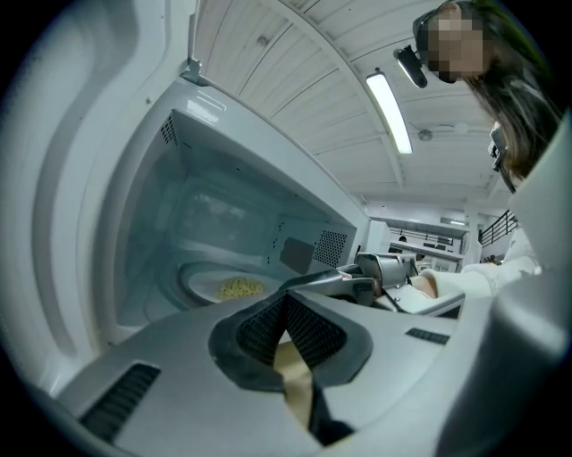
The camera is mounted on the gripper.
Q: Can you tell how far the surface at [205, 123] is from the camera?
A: About 7.8 cm from the camera.
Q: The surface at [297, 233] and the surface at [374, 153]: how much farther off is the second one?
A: Around 168.7 cm, I think.
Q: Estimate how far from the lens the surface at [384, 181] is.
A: 263.3 cm or so.
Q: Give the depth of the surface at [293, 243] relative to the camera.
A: Somewhere near 34.2 cm.
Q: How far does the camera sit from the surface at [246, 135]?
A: Estimated at 9.6 cm.
